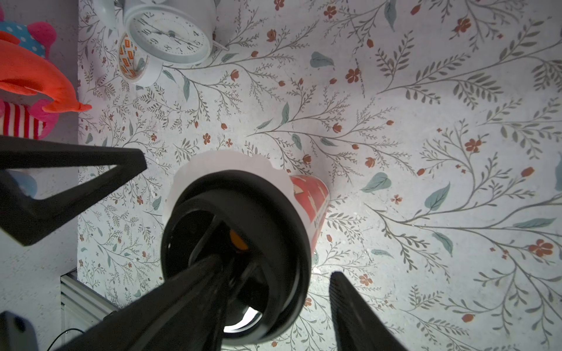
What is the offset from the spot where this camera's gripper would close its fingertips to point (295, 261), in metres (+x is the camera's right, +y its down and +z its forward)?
(0.008, -0.010, 0.000)

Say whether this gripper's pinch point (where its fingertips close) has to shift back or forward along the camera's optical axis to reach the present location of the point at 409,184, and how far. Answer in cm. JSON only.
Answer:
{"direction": "forward", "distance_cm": 13.0}

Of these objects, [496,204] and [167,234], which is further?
[496,204]

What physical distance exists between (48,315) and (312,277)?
2.548ft

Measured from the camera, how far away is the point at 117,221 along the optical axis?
1.435 ft

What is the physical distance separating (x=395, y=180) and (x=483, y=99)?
109mm

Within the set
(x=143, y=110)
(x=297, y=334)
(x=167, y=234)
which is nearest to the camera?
(x=167, y=234)

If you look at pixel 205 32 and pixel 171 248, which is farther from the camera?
pixel 205 32

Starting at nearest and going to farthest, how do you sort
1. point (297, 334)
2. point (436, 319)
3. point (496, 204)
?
point (496, 204)
point (436, 319)
point (297, 334)

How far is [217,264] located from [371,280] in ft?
0.770

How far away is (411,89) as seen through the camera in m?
0.220

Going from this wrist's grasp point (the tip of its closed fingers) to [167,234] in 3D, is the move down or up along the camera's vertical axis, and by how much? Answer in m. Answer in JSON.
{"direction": "up", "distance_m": 0.020}

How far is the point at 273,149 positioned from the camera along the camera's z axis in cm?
28.7

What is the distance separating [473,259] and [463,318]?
0.207 ft

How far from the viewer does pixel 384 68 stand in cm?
22.9

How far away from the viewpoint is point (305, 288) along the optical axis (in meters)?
0.098

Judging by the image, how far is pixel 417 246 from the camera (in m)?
0.225

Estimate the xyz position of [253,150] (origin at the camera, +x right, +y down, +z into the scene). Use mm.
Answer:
(-38, -30, 299)

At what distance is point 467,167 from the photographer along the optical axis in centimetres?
20.5

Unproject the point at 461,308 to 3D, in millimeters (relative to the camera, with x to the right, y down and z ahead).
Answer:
(199, 139, 213)

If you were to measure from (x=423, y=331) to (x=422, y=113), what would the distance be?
0.769 ft

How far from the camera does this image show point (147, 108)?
381 millimetres

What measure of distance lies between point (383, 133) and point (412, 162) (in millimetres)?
44

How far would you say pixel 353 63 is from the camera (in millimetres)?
241

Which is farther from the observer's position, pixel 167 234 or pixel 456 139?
pixel 456 139

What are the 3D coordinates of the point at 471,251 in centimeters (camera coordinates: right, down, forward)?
(20.4, 7.9, 20.8)

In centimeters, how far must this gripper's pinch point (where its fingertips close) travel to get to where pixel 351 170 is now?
18.5
